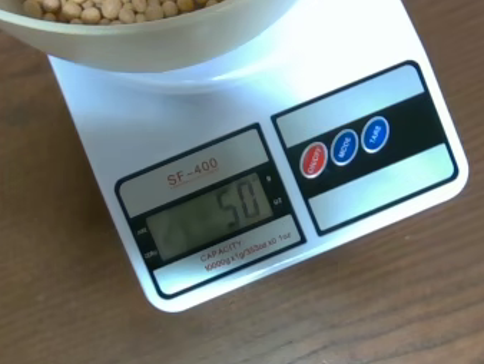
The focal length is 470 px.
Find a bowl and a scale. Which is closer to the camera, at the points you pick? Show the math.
Bowl: at (165, 45), depth ≈ 13.2 cm
Scale: at (267, 151), depth ≈ 19.8 cm
Compare the depths: 13.2 < 19.8
Answer: bowl
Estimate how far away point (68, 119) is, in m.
0.223
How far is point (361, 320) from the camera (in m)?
0.211
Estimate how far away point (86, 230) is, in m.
0.218
